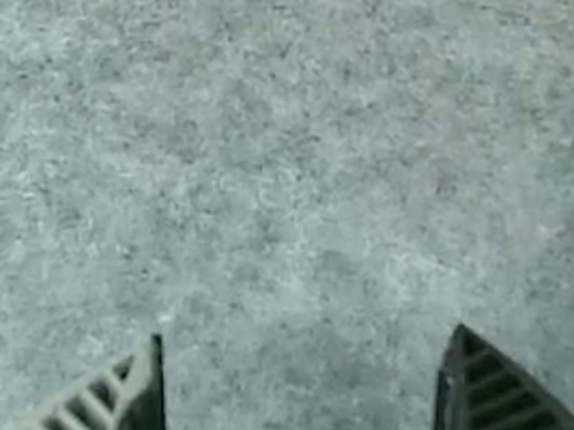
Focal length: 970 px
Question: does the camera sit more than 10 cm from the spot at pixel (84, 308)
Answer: yep

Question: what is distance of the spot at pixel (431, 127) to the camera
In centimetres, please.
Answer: approximately 21.0 cm

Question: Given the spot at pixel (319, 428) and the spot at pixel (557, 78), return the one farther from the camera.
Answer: the spot at pixel (557, 78)

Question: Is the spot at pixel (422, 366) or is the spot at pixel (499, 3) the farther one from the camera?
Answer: the spot at pixel (499, 3)

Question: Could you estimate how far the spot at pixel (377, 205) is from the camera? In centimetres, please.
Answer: approximately 20.3 cm

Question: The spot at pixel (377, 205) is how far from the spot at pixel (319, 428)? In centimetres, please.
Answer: approximately 4.8 cm

